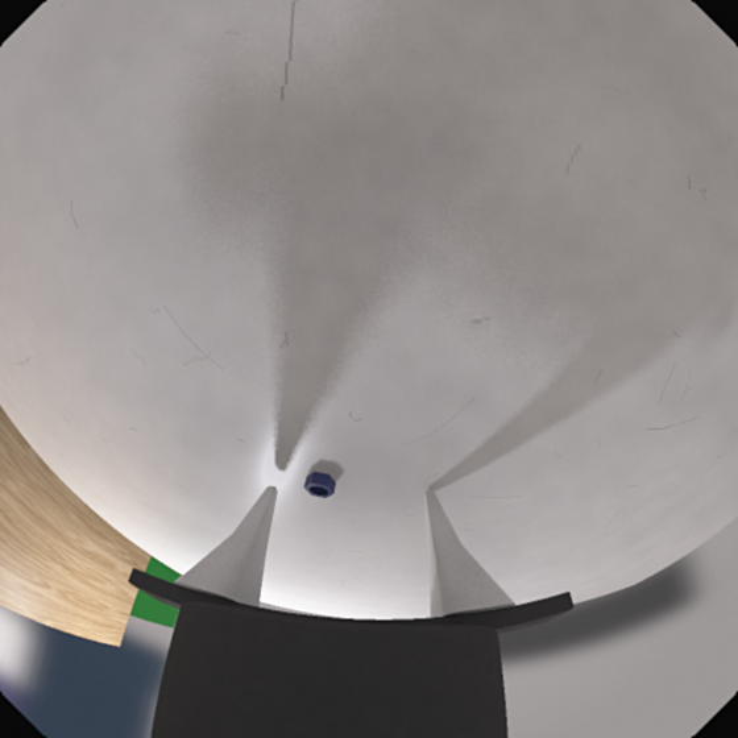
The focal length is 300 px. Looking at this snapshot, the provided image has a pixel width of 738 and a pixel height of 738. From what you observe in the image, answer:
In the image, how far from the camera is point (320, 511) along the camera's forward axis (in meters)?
0.12

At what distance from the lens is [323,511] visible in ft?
0.40

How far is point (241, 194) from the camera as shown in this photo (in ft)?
0.16

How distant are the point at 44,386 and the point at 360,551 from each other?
0.21 m

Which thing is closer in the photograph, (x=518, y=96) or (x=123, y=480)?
(x=518, y=96)

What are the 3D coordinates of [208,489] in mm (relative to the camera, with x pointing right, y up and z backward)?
(-78, -59, -127)

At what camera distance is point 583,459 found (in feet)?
0.29

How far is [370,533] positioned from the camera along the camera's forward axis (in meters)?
0.13

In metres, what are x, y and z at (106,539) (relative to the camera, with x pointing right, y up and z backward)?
(-0.540, -0.351, -0.388)

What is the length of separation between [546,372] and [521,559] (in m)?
0.17

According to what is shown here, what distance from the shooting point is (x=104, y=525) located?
394 millimetres

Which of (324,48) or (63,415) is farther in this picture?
(63,415)

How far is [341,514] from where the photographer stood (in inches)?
4.84

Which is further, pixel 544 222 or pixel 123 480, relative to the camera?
pixel 123 480

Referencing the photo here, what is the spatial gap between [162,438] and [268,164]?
0.11 meters

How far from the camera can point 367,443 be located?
0.292 feet

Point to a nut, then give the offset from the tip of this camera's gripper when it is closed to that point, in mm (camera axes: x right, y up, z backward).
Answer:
(319, 480), offset (-10, 7, 5)

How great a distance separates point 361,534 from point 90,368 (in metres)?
0.14
